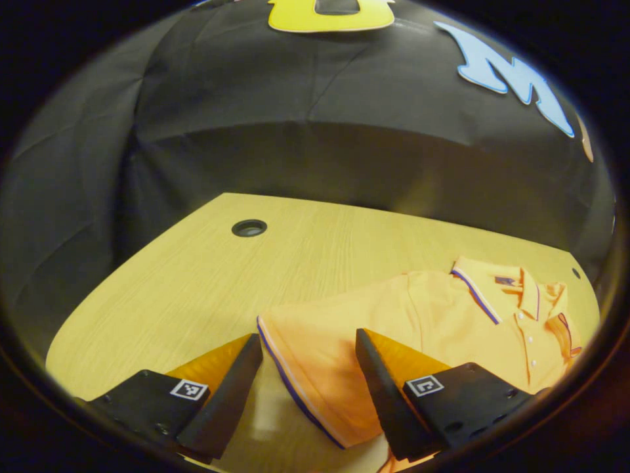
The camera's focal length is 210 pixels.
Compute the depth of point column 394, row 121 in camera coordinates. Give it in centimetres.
31.3 cm.
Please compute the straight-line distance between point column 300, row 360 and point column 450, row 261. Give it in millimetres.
261 mm.
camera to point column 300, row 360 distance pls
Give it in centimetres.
13.6 cm.
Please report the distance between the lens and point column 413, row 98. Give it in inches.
11.0 in.
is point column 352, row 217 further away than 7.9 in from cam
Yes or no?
Yes.
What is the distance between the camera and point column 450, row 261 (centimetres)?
26.8 cm.
